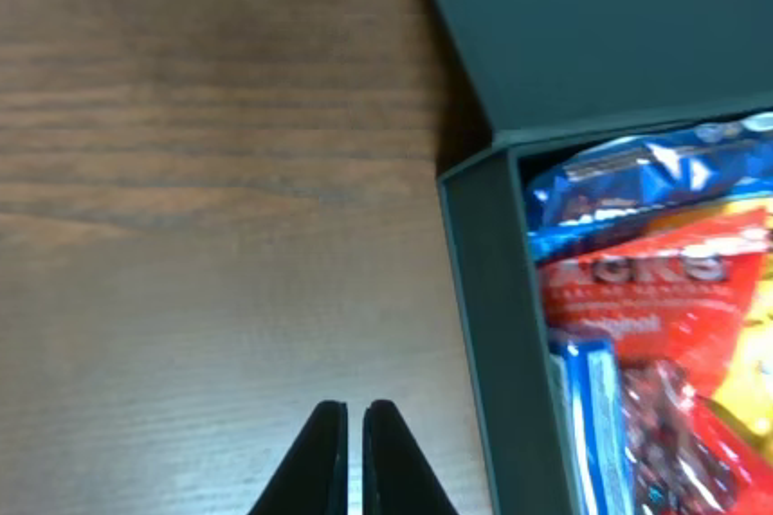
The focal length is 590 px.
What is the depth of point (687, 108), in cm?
22.1
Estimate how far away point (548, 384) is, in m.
0.21
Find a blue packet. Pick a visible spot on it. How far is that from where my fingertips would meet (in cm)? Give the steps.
Where the fingertips would meet: at (345, 430), depth ≈ 9.5 cm
Blue packet: at (586, 373), depth ≈ 20.5 cm
Forward = object depth − fingertip depth = 20.5 − 9.5 = 11.0 cm
Right of the fingertips ≈ 8.3 cm
Down from the fingertips ≈ 1.9 cm
Straight-line distance = √(forward² + right² + down²) = √(11.0² + 8.3² + 1.9²) = 13.9 cm
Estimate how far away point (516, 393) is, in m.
0.24
